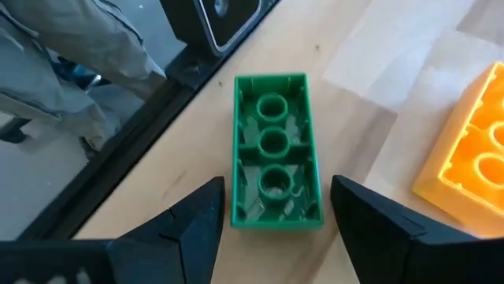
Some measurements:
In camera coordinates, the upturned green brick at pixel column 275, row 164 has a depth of 4.1 inches.
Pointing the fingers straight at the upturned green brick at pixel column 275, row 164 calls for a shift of 0.1 inches left and 0.4 inches up.
